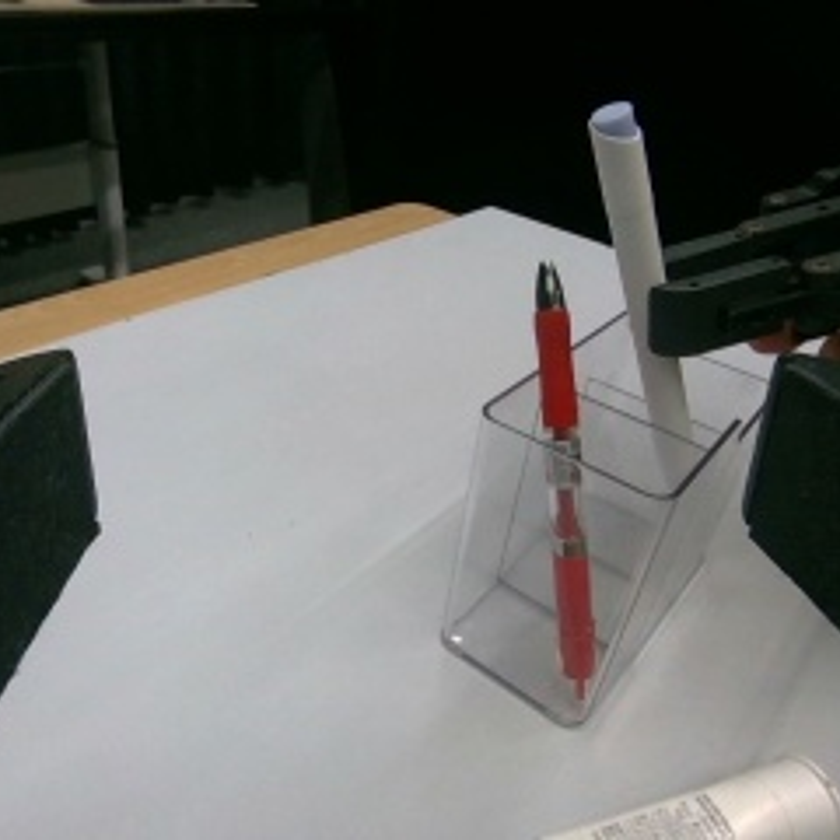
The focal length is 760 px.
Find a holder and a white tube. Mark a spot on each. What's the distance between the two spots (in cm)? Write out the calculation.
Holder: pixel (509, 614), depth ~ 25.6 cm
White tube: pixel (614, 120), depth ~ 20.8 cm
Gap across the image ~ 14.9 cm
Depth gap = 25.6 - 20.8 = 4.8 cm
Distance = sqrt(gap across the image**2 + depth gap**2) = sqrt(14.9**2 + 4.8**2) = 15.7 cm
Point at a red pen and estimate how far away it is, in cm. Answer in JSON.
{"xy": [551, 316], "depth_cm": 24.4}
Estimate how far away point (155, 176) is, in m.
2.421
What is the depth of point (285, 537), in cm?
33.0
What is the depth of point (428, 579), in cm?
31.5
